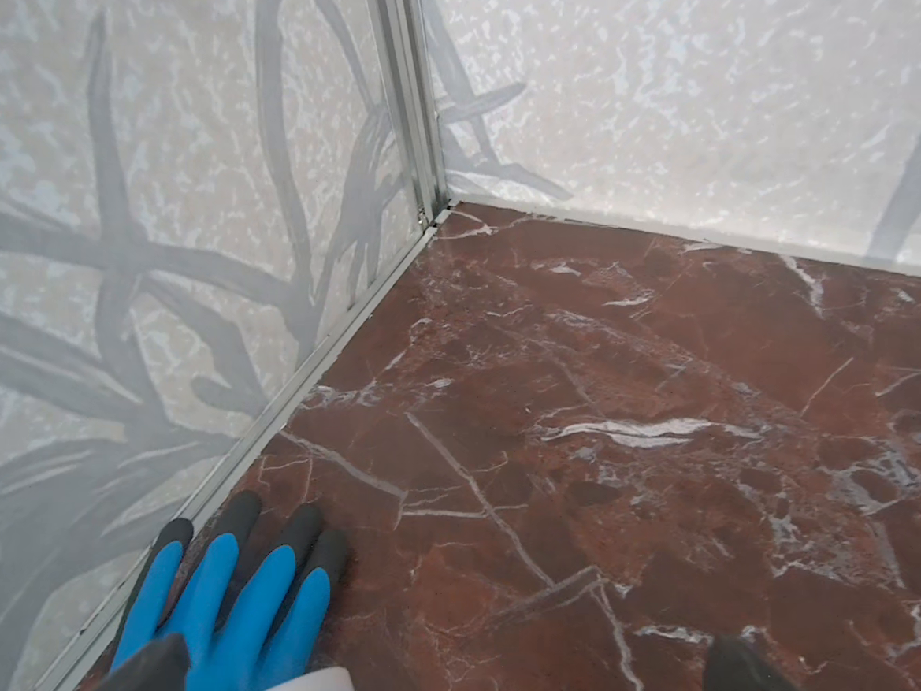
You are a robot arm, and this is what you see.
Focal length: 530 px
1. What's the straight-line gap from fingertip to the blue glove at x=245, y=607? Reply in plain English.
The blue glove at x=245, y=607 sits 20.1 cm from the gripper's fingertips.
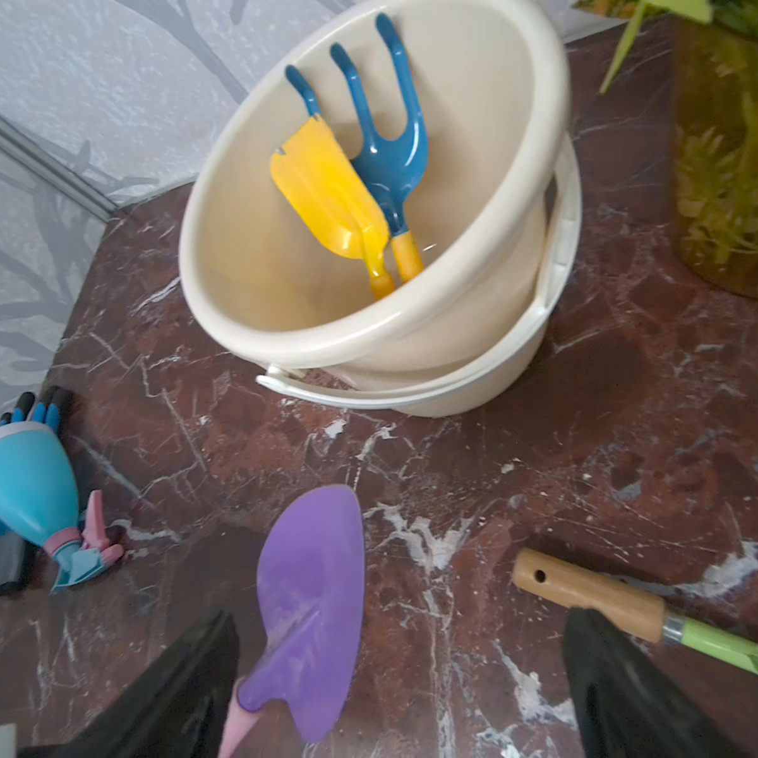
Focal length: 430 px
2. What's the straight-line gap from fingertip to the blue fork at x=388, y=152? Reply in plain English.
The blue fork at x=388, y=152 sits 26.8 cm from the gripper's fingertips.
